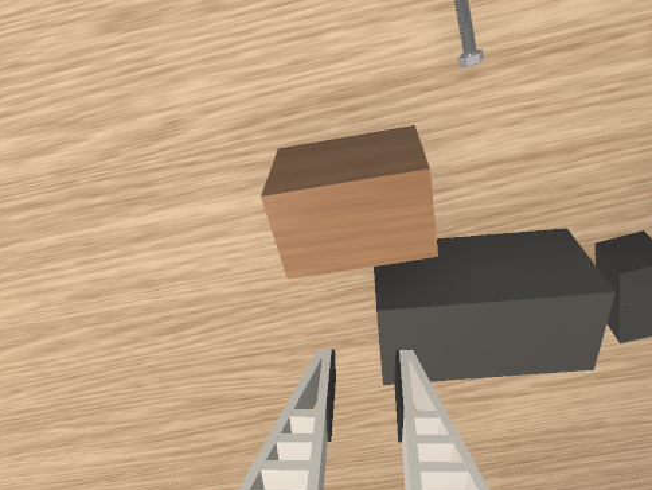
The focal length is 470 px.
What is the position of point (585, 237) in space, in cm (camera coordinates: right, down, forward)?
(14.6, -0.4, 25.6)

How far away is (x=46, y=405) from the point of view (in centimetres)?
34.9

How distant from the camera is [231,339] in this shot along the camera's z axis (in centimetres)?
30.8

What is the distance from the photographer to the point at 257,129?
23.5 centimetres

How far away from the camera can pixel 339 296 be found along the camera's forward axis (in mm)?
286

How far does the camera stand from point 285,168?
0.214 metres

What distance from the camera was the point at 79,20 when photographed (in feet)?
0.703

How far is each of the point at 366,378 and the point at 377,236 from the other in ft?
0.512

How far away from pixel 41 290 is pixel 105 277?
4.1cm

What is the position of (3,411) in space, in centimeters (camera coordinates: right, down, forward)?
(-23.1, 12.0, 35.4)

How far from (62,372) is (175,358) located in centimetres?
7.9

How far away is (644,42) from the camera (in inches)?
8.03

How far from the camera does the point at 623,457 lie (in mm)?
361

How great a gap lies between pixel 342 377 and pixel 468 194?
0.155 metres
